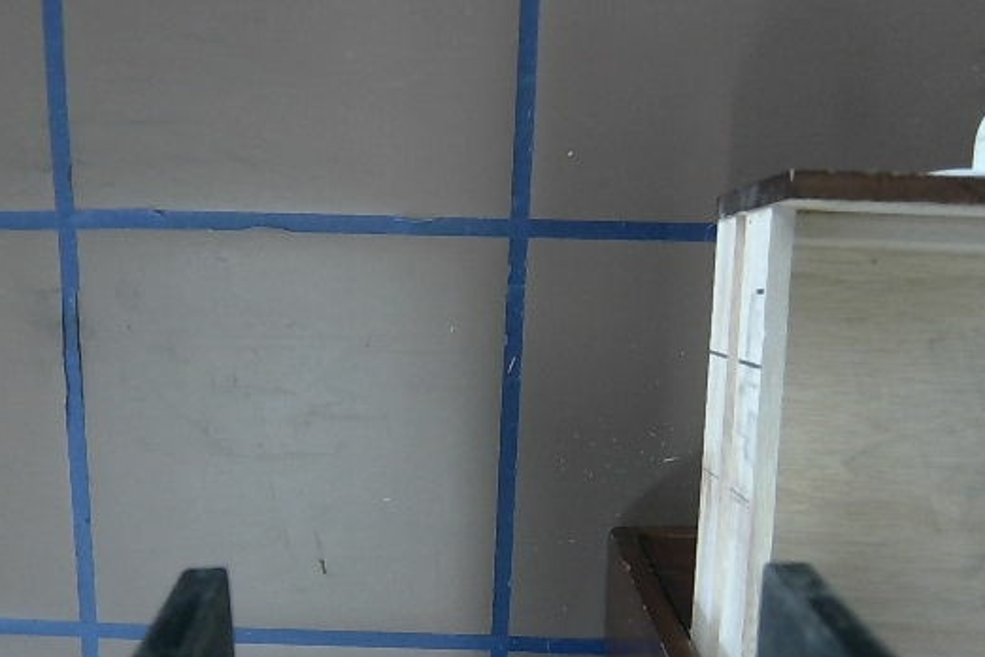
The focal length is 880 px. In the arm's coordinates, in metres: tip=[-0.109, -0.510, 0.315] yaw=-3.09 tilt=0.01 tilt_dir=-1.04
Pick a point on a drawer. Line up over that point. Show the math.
Drawer: at (757, 478)
Going straight down, the gripper lands at: (470, 315)
Gap right in the image: about 0.098 m
Gap up in the image: about -0.035 m
Image right, in the arm's axes = (cos(yaw), sin(yaw)) = (cos(-3.09), sin(-3.09)) = (-0.999, -0.052)
Image up, in the arm's axes = (-sin(yaw), cos(yaw)) = (0.052, -0.999)
Move = gap right * image right + gap up * image up = 0.098 * (-0.999, -0.052) + (-0.035) * (0.052, -0.999) = (-0.100, 0.030) m
New position = tip + move = (-0.109, -0.510) + (-0.100, 0.030) = (-0.209, -0.480) m
Length of the move = sqrt((-0.100)^2 + 0.030^2) = 0.104 m
Lined up before moving (within 0.02 m)? 0.104 >= 0.02, so no
